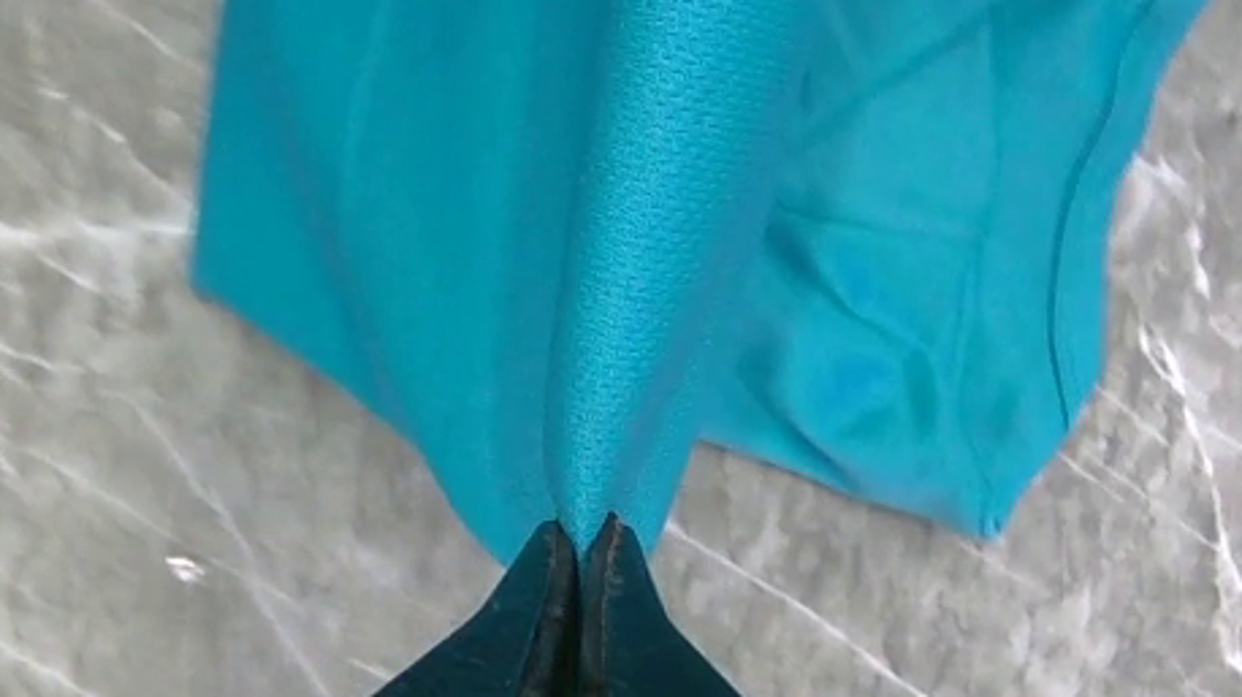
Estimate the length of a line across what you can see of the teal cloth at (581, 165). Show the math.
Physical size ≈ 22.4 cm
Edges: (207, 165), (1126, 165)
Size in pixels = 1126 - 207 = 919 px
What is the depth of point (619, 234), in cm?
14.2
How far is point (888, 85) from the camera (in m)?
0.254
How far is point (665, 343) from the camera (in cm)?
14.6
